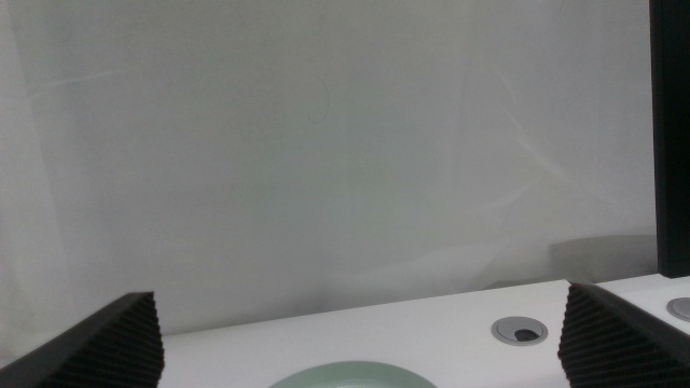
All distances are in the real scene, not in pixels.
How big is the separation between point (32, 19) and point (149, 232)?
0.253 m

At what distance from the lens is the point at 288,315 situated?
0.629m

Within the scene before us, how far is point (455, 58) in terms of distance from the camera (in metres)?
0.583

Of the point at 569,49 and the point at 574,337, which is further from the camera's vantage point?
the point at 569,49

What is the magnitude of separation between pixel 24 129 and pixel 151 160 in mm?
133

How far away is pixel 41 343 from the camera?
0.591 meters

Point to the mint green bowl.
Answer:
(345, 378)

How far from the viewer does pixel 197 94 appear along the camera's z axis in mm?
545

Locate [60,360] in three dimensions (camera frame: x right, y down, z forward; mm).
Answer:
(-48, 29, 85)

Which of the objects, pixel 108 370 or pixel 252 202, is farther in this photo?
pixel 252 202

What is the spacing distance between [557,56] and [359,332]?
1.362 feet

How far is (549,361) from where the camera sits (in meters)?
0.470

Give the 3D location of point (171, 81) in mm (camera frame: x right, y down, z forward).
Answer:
(-182, -127, 538)

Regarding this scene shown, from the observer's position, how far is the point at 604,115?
640 mm

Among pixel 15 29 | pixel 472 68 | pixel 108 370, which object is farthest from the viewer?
pixel 472 68

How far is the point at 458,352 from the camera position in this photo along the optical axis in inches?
19.59

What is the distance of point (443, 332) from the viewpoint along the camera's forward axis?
54.0cm

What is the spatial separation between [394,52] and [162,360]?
504 mm
